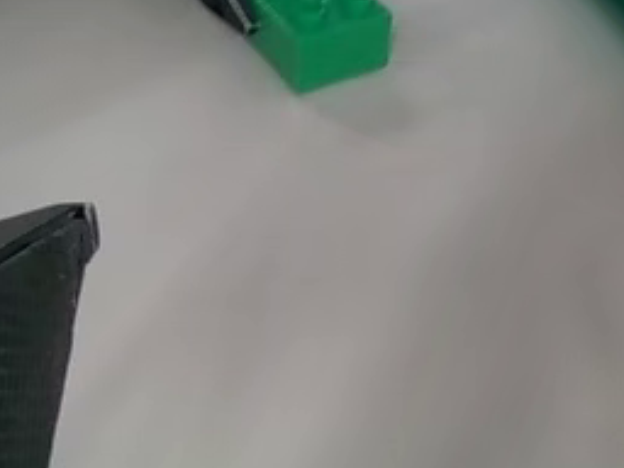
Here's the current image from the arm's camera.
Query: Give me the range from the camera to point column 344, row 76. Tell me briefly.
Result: Estimated at 0.285 metres.
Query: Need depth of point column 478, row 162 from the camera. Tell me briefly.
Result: Roughly 0.264 metres.
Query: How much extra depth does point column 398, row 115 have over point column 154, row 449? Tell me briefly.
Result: Close to 0.076 metres.
